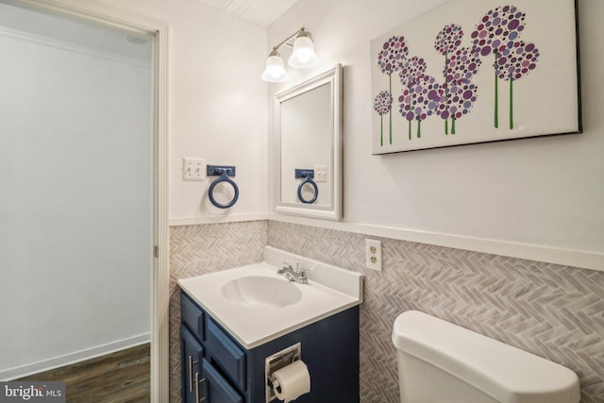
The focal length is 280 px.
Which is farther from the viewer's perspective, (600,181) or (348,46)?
(348,46)

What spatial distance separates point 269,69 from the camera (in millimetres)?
1446

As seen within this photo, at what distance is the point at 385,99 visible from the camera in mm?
1071

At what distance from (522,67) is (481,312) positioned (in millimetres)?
692

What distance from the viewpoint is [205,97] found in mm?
1527

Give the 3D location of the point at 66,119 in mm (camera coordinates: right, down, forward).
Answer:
(-1666, -581, 1989)

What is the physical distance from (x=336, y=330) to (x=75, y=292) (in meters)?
2.03

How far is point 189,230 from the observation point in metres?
1.48

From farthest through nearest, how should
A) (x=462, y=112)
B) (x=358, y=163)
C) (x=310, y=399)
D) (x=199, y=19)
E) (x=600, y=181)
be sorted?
(x=199, y=19) > (x=358, y=163) > (x=310, y=399) > (x=462, y=112) > (x=600, y=181)

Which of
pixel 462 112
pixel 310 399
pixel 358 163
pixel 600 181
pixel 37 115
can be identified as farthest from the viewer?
pixel 37 115

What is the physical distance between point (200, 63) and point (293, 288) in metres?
1.27

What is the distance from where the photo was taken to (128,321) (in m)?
2.26

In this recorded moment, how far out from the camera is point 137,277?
2.28 m

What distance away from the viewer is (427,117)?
0.94 m

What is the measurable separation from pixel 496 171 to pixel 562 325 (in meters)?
0.42

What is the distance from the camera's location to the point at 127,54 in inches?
84.4

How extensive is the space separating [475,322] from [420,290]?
0.60ft

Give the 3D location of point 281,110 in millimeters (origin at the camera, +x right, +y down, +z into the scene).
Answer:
(-117, -524, 1628)

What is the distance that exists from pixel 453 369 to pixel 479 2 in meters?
1.03

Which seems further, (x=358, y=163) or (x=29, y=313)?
(x=29, y=313)

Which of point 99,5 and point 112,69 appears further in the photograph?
point 112,69

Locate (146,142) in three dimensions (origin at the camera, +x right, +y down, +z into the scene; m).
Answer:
(-1.26, -0.48, 2.28)

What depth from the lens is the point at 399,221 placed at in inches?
41.4
